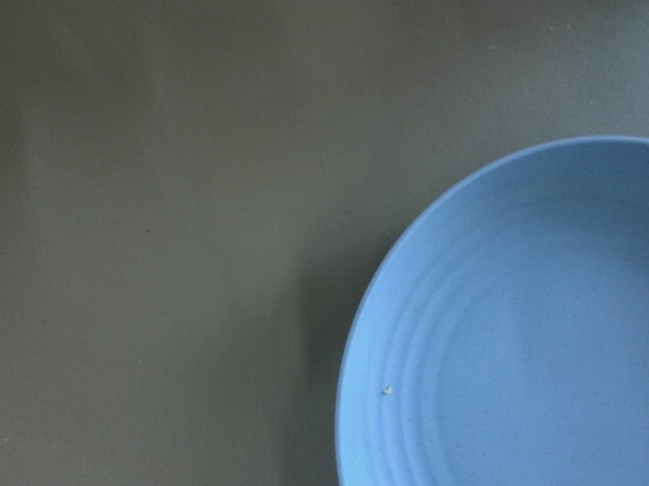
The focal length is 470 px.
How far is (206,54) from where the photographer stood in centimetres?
21.5

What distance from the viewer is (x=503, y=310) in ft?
0.682

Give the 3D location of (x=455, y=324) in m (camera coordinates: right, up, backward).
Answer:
(0.057, -0.034, -0.206)

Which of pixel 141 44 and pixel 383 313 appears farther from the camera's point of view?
pixel 141 44

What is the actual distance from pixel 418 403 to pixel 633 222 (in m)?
0.126

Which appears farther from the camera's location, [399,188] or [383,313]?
[399,188]

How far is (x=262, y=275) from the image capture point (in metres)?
0.206

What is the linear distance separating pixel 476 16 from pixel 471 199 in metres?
0.095

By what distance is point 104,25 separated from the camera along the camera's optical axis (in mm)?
214

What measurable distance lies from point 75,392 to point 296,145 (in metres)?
0.142

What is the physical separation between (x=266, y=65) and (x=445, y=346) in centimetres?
15.0

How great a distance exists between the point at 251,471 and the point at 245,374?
40 mm

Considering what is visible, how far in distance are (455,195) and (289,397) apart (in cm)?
11.0

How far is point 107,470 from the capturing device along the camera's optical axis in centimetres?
19.4

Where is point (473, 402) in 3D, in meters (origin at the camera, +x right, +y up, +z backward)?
(0.064, -0.068, -0.203)

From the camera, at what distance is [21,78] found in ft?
0.687

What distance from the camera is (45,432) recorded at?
0.638 ft

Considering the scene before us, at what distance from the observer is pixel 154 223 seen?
0.676ft

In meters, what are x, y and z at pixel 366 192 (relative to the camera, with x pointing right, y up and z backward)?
(0.019, 0.024, -0.213)

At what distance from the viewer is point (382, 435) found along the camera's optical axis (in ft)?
0.639
